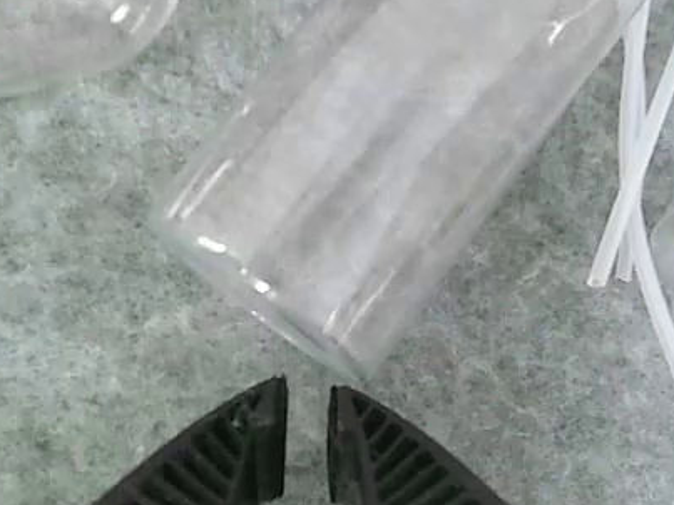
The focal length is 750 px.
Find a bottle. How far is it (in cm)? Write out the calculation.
Position in the image: (363, 159)
Edges: (325, 0), (532, 152)
Apparent size = √((532 − 325)² + (152 − 0)²) = 257 px
Real size ≈ 4.8 cm
Depth = focal length × real size / apparent size = 750 × 4.8 / 257 = 14.0 cm
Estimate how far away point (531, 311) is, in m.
0.14
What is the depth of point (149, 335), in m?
0.13
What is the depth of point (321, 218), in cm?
13.7
